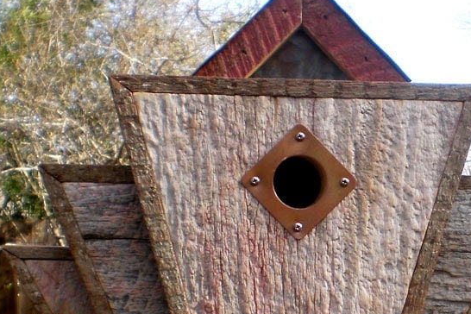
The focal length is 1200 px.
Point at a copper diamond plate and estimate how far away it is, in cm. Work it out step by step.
Pixel: (324, 174)
Edges: (257, 163), (342, 198)
Apparent size = sqrt((342 - 257)**2 + (198 - 163)**2) = 92 px
True size ~ 6.3 cm
Depth = focal length * true size / apparent size = 1200 * 6.3 / 92 = 82.2 cm
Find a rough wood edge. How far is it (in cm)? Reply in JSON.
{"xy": [169, 277], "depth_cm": 81.0}
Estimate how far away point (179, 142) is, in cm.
80.4
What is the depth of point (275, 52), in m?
0.852
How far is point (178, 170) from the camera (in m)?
0.806
